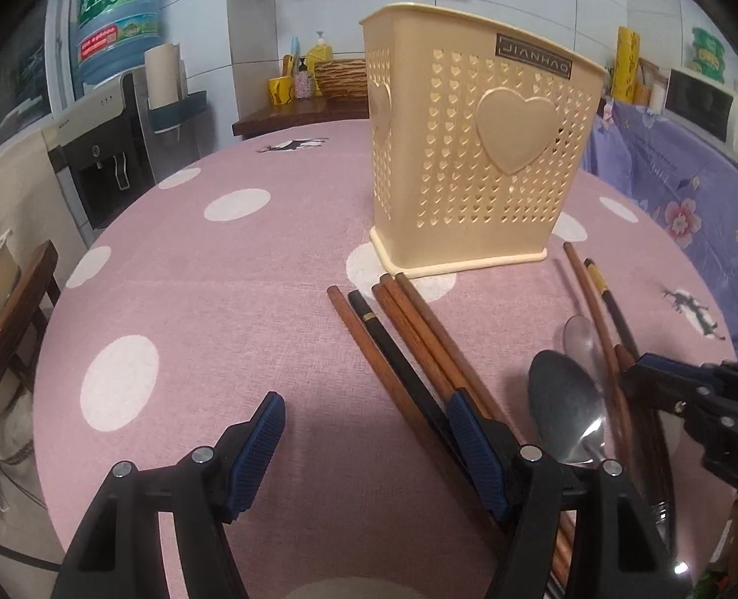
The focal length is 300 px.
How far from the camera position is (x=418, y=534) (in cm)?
8.7

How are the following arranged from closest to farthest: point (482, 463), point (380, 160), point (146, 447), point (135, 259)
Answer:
point (482, 463) < point (146, 447) < point (380, 160) < point (135, 259)

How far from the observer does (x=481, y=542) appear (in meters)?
0.082

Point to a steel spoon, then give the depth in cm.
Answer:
[563, 409], 9.2 cm

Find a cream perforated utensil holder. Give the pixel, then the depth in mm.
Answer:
(475,148), 134 mm

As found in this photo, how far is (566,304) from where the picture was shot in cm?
17.2

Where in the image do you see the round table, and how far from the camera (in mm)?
[218, 306], 172 mm

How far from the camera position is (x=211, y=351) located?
14.7 centimetres

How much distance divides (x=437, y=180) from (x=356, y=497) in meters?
0.151

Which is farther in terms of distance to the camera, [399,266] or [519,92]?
[399,266]

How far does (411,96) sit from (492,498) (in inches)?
5.92

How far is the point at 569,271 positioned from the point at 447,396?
15.6 cm

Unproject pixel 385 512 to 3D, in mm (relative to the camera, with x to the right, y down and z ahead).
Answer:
(7, 80, 94)

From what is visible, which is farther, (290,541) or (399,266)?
(399,266)

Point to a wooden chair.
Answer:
(16, 311)

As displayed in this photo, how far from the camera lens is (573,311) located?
0.168 metres

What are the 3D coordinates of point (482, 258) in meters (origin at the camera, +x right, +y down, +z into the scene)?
(0.077, -0.028, 0.195)

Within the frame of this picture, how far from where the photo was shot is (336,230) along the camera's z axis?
0.228 metres

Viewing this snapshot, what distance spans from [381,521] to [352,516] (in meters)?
0.011

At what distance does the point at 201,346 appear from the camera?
15.0 cm

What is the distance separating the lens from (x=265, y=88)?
815mm
